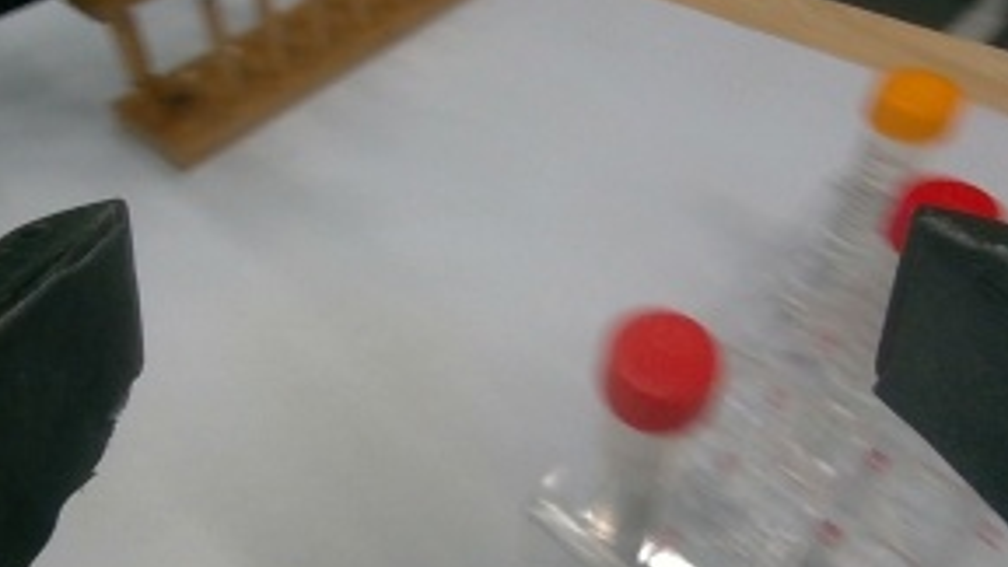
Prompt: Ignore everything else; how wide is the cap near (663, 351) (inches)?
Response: 0.7 inches

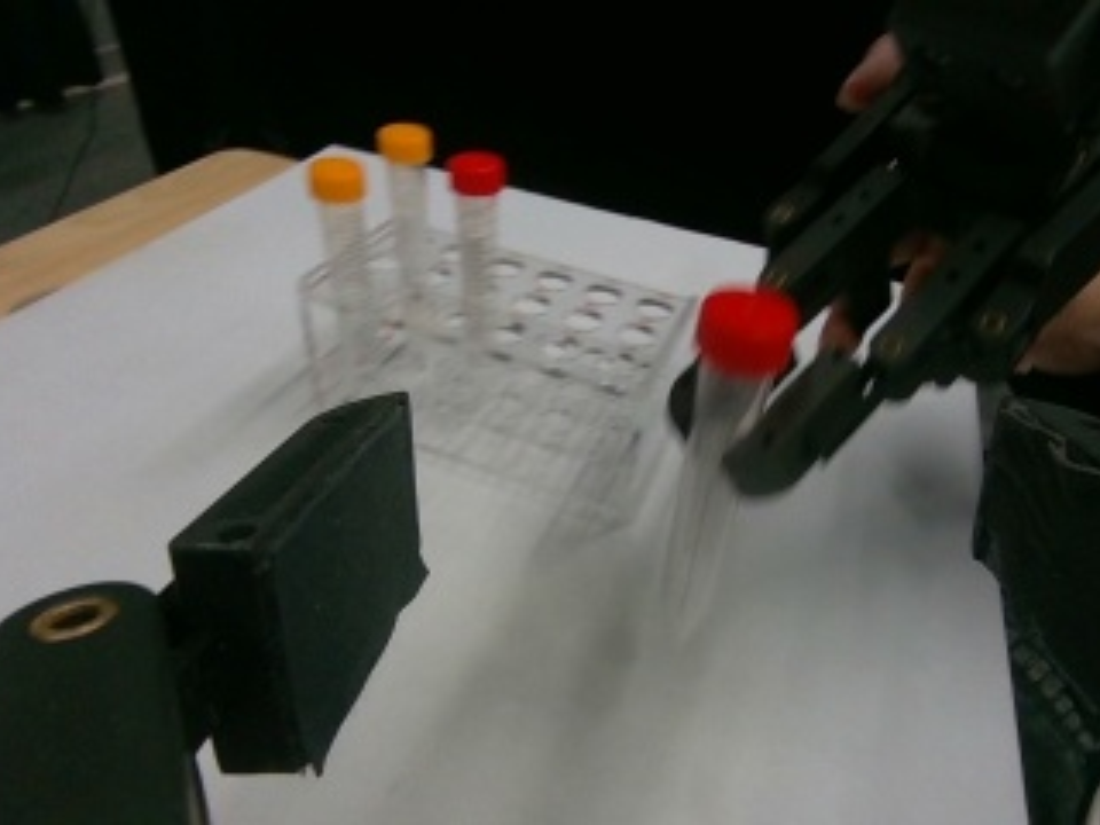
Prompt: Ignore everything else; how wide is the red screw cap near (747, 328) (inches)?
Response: 0.8 inches

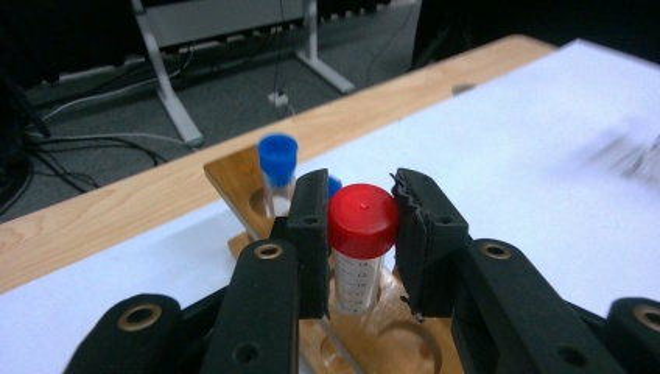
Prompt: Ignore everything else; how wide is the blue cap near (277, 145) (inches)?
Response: 0.5 inches

